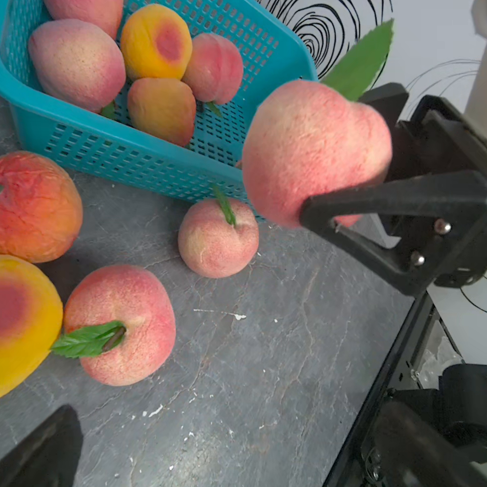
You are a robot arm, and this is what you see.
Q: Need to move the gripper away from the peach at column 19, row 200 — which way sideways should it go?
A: Right.
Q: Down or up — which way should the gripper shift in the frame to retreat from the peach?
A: Down.
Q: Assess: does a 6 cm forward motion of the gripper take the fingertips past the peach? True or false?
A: False.
